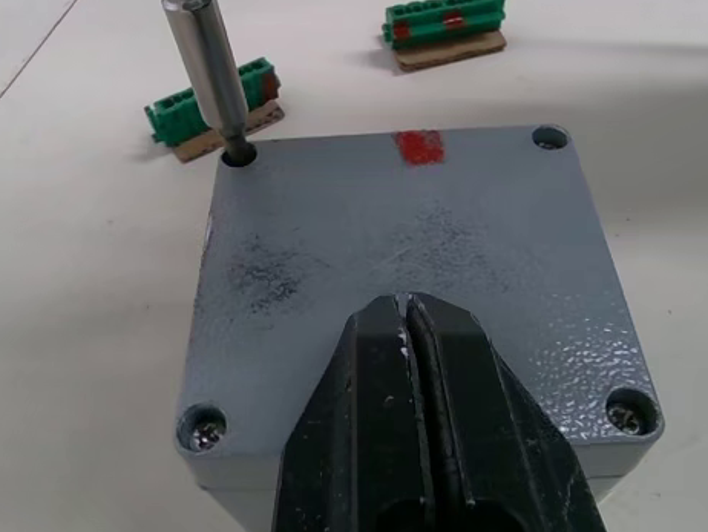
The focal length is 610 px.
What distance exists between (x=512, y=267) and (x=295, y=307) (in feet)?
0.132

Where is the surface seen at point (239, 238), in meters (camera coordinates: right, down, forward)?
(-0.022, -0.005, 0.114)

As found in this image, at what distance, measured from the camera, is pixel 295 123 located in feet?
0.728

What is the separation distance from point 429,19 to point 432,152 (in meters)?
0.124

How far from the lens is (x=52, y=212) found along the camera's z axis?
20.1 cm

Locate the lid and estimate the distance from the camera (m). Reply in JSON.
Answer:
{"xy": [406, 247], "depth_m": 0.112}

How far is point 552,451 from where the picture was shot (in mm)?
65

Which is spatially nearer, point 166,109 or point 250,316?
point 250,316

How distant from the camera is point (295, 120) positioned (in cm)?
22.3

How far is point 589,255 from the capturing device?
111 millimetres

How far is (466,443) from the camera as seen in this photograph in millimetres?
61

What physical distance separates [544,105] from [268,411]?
17.5cm

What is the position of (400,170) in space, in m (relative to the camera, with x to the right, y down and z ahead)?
(0.010, -0.019, 0.124)

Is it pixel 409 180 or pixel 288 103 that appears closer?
pixel 409 180

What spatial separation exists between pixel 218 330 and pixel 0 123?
7.25 inches

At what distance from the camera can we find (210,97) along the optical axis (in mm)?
115

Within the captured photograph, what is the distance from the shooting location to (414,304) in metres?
0.100

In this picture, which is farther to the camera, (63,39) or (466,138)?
(63,39)
